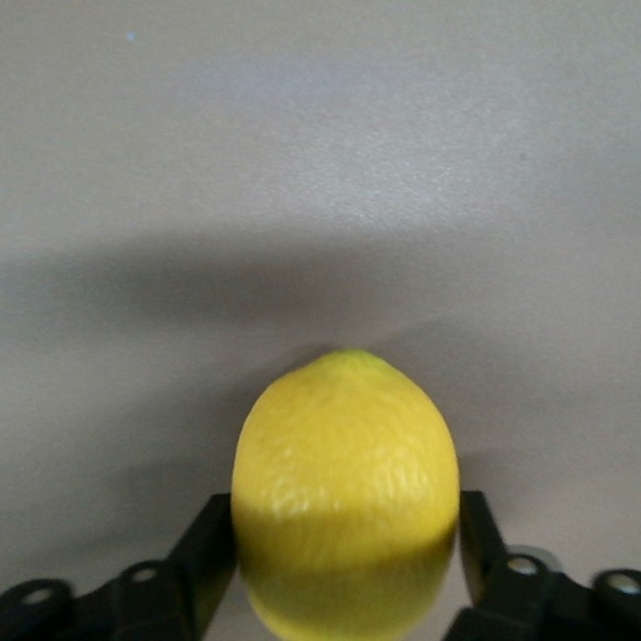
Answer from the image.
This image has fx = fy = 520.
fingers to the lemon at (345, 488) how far Approx. 47mm.
